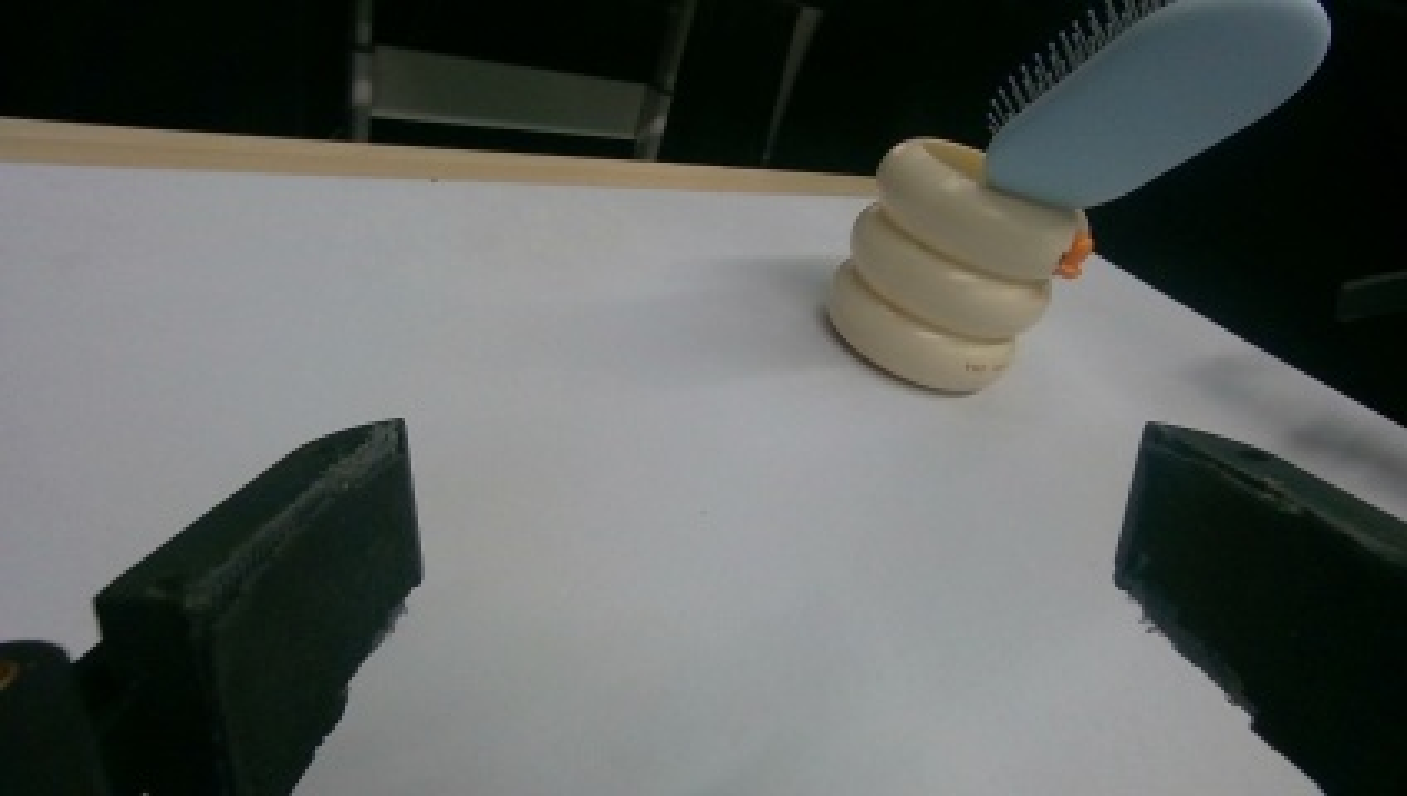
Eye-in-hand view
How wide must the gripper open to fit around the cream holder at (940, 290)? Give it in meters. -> 0.096 m
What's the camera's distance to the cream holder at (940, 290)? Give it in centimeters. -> 32.8 cm
